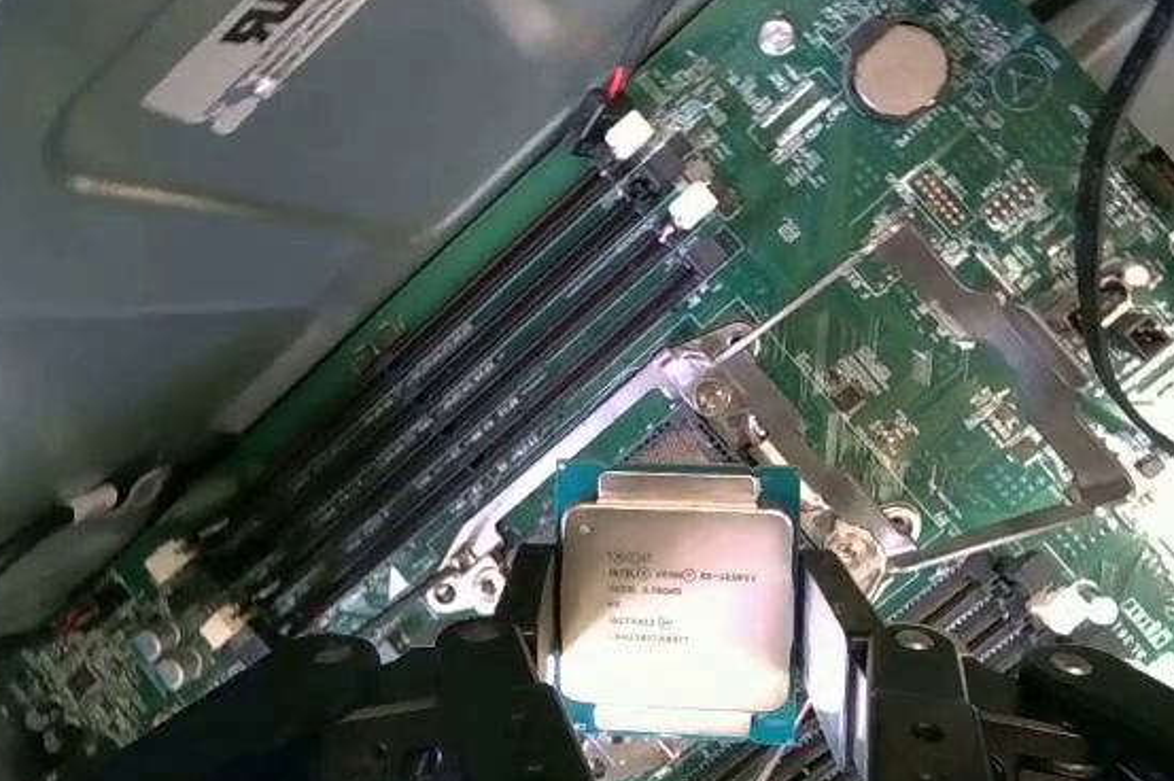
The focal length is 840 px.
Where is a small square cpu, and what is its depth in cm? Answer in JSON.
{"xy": [678, 565], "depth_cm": 13.8}
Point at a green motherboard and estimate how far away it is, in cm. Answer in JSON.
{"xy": [841, 198], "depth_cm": 19.2}
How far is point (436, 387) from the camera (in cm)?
20.1
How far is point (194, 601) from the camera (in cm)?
20.5
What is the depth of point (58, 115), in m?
0.079
